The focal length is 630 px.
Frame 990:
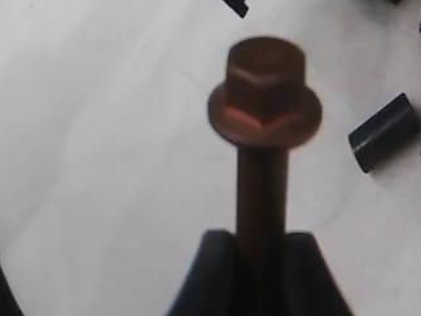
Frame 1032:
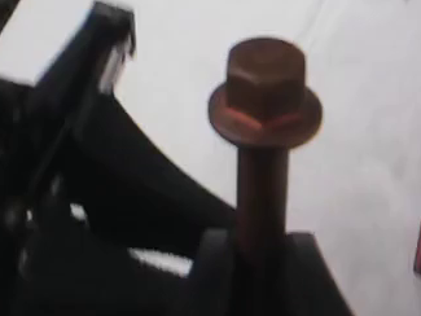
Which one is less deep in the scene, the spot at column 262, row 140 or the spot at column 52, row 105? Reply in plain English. The spot at column 262, row 140 is in front.
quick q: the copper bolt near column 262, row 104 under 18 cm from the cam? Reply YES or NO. YES
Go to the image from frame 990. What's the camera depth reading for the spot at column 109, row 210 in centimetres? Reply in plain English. It's roughly 40.0 cm from the lens.
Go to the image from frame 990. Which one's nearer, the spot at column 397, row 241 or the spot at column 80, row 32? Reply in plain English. The nearer one is the spot at column 397, row 241.
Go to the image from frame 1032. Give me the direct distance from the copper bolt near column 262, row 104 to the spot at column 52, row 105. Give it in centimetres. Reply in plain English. Just about 15.0 cm.
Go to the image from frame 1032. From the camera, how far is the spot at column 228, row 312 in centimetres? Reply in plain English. About 9.9 cm from the camera.
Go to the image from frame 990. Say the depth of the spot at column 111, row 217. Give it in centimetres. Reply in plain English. I'd estimate 39.8 cm.
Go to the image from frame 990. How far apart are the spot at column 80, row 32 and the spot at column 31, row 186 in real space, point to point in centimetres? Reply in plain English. That's roughly 10.4 cm.
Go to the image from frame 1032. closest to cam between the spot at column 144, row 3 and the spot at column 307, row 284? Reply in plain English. The nearer one is the spot at column 307, row 284.
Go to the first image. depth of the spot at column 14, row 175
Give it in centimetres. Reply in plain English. The spot at column 14, row 175 sits about 44.7 cm away.
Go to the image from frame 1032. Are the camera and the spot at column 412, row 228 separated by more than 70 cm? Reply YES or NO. NO
